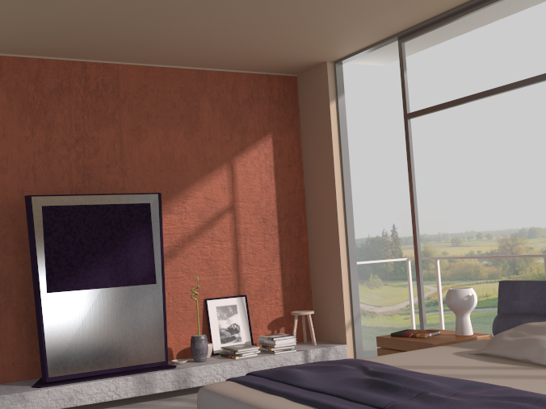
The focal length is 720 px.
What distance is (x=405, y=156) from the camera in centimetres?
2392

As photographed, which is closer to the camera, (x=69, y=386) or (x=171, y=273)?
(x=69, y=386)

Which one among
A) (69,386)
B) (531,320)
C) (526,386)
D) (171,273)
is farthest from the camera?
(171,273)

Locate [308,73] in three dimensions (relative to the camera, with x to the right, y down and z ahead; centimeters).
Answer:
(38, -140, 767)

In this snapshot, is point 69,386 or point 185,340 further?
point 185,340

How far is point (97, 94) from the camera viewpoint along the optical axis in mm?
6717

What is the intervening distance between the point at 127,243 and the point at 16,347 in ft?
4.28

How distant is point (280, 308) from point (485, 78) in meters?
18.3

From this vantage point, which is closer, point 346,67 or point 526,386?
point 526,386

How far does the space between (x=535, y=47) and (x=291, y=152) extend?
720 inches

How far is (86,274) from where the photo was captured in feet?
20.0

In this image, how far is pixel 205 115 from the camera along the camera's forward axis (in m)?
7.27

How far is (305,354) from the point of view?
22.8 ft

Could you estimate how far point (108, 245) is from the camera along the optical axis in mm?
6224

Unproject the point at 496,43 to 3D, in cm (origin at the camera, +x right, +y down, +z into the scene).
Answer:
(731, -529, 2360)

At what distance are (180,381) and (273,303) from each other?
60.5 inches

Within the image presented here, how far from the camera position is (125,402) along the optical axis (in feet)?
20.7

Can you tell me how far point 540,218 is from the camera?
2312 cm

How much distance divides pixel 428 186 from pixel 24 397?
1957 cm

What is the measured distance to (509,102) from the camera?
23.4 metres

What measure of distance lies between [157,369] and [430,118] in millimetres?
19101

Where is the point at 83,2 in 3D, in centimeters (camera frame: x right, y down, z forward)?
(-138, -147, 519)

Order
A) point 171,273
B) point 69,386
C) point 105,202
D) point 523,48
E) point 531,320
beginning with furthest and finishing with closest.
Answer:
point 523,48
point 171,273
point 105,202
point 69,386
point 531,320
